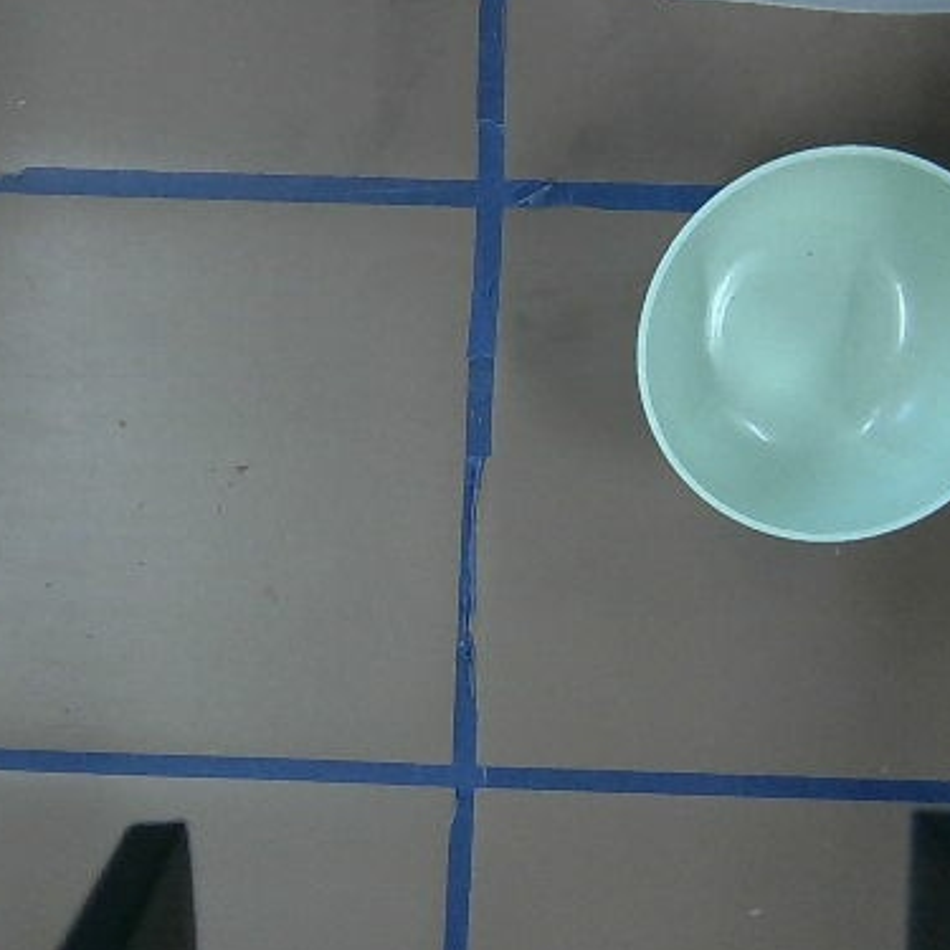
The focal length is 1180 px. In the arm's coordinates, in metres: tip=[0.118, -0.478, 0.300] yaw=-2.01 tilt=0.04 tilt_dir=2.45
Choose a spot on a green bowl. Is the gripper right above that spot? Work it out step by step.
Green bowl: at (837, 335)
Where the gripper would land: (500, 458)
Gap right in the image ≈ 0.127 m
Gap up in the image ≈ 0.047 m
Image right, in the arm's axes = (cos(yaw), sin(yaw)) = (cos(-2.01), sin(-2.01)) = (-0.425, -0.905)
Image up, in the arm's axes = (-sin(yaw), cos(yaw)) = (0.905, -0.425)
Move = gap right * image right + gap up * image up = 0.127 * (-0.425, -0.905) + 0.047 * (0.905, -0.425) = (-0.011, -0.135) m
New position = tip + move = (0.118, -0.478) + (-0.011, -0.135) = (0.107, -0.613) m
Distance to move = sqrt((-0.011)^2 + (-0.135)^2) = 0.135 m
Lined up (within 0.02 m)? 0.135 >= 0.02, so no
